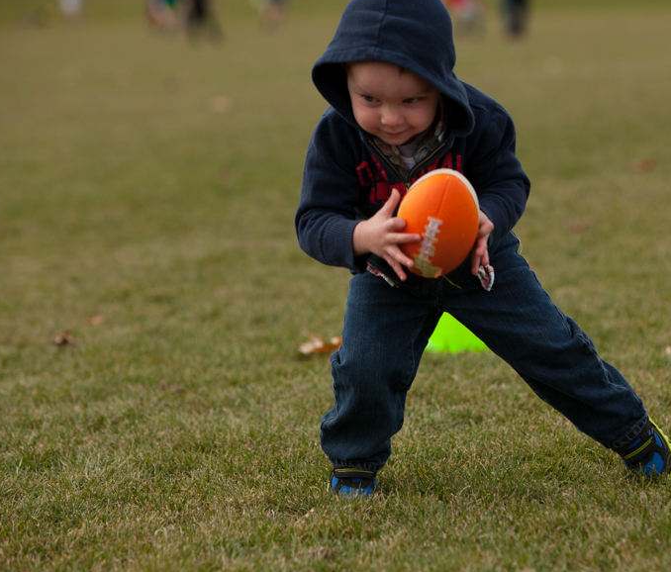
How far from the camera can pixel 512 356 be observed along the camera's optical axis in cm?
253

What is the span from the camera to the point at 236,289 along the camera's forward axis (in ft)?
17.0

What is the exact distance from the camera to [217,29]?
87.4ft

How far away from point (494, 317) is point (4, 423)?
86.4 inches

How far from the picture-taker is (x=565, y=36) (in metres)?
22.4

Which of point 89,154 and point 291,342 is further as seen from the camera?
point 89,154

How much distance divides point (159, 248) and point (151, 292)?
3.21 feet

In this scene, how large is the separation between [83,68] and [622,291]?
1660cm

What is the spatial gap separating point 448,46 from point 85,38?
27.9m

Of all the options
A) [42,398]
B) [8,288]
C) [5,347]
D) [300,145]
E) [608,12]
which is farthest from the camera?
[608,12]

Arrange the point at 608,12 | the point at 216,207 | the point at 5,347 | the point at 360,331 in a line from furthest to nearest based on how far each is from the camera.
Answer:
the point at 608,12 → the point at 216,207 → the point at 5,347 → the point at 360,331

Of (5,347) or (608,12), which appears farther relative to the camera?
(608,12)

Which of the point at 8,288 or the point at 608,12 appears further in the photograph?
the point at 608,12

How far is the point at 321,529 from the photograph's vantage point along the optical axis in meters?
2.39

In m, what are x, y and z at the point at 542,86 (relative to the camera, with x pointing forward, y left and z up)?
(13.05, -3.45, 3.32)

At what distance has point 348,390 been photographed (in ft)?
8.24

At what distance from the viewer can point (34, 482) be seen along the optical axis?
9.28 feet

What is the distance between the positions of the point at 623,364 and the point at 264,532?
6.63 ft

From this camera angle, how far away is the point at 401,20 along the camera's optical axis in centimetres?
216

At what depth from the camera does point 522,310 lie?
2.46 m

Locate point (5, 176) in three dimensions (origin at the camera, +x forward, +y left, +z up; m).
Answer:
(8.44, 3.55, 1.18)

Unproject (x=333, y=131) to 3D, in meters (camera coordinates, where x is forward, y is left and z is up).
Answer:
(2.45, 0.01, 0.48)

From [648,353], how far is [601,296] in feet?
2.88
